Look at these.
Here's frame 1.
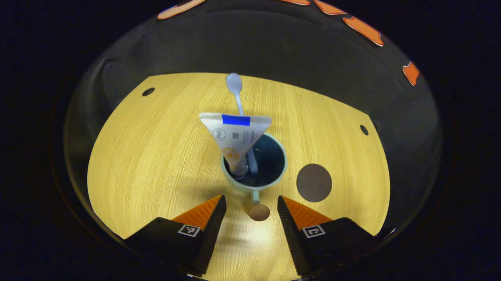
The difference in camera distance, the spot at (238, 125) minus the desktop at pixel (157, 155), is -11.5 cm.
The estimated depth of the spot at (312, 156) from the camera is 26.4 cm.
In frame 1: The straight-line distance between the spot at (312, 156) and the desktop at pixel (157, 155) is 34.7 cm.
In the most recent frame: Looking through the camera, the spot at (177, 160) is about 20.9 cm away.
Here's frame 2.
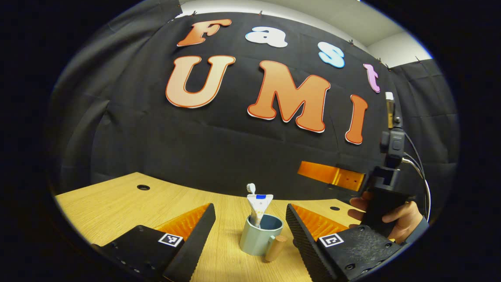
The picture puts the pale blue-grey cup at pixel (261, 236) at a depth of 20.7 cm.
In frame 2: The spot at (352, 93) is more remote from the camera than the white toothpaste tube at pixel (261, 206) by 38.9 cm.
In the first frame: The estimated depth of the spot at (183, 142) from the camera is 23.0 cm.
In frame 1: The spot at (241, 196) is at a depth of 20.1 cm.
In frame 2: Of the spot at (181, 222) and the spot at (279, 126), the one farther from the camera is the spot at (279, 126).
